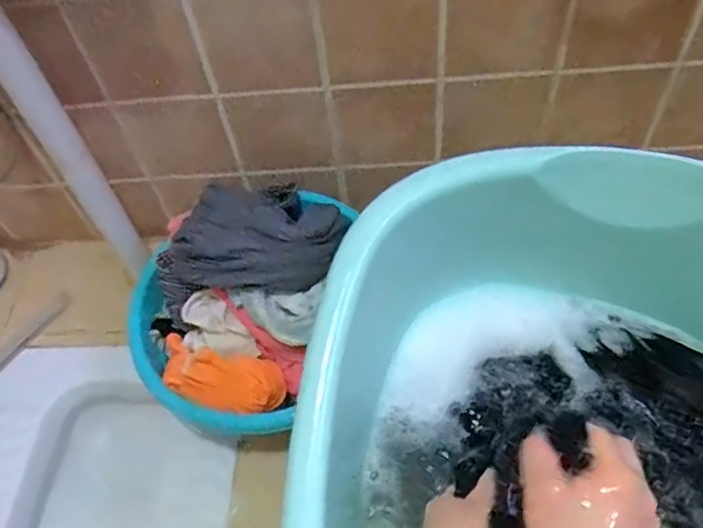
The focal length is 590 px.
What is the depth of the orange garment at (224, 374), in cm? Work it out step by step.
Edges: (166, 363), (286, 398)
Physical span ~ 15.1 cm
Apparent span = sqrt((286 - 166)**2 + (398 - 363)**2) = 125 px
Depth = focal length * physical span / apparent span = 590 * 15.1 / 125 = 71.3 cm
